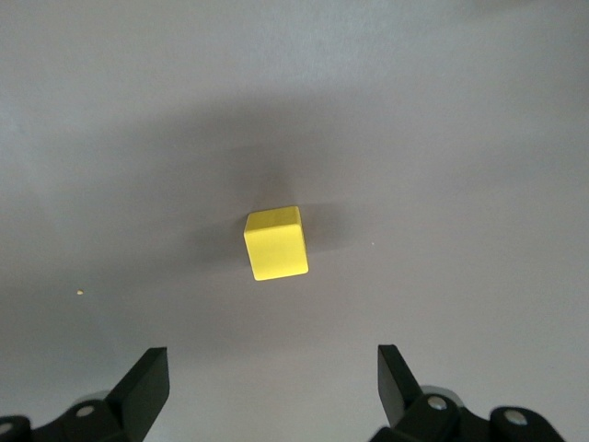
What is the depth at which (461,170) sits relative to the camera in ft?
1.11

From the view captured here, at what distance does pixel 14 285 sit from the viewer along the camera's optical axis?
37.8 centimetres

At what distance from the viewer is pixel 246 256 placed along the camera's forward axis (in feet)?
1.21

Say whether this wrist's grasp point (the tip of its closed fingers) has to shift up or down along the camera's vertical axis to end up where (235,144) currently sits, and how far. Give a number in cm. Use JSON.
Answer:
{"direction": "up", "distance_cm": 13.1}

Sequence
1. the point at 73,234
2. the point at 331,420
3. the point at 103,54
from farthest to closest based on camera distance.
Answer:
the point at 331,420 > the point at 73,234 > the point at 103,54

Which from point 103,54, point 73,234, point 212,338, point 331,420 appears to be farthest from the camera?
point 331,420

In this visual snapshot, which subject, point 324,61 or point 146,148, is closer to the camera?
point 324,61

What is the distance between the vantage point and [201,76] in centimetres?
30.3

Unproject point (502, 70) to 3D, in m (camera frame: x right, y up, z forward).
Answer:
(0.177, 0.131, 0.304)

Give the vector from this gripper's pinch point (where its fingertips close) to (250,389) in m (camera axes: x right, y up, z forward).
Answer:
(-0.046, -0.147, 0.274)

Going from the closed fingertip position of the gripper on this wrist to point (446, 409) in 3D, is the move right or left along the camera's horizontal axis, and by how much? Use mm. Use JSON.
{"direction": "right", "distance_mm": 54}

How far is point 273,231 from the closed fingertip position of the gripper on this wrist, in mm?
154

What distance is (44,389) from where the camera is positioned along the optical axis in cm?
43.4

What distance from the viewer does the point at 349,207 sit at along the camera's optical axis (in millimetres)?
351

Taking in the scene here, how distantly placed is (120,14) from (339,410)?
0.48 metres

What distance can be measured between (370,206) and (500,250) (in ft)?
0.49

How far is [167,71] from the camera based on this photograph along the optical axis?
30.1 cm

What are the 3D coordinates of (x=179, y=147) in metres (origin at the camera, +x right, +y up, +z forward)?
(-0.107, 0.068, 0.326)

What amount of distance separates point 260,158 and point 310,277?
0.14 m

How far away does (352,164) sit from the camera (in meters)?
0.33

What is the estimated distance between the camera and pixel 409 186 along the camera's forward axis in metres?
0.34

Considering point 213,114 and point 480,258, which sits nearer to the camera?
point 213,114

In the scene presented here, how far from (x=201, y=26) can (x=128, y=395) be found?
0.28 metres

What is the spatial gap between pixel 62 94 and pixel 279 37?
19.5 centimetres

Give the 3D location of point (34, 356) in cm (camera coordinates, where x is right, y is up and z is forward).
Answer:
(-30.8, -15.8, 41.4)

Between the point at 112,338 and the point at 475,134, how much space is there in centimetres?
43.9
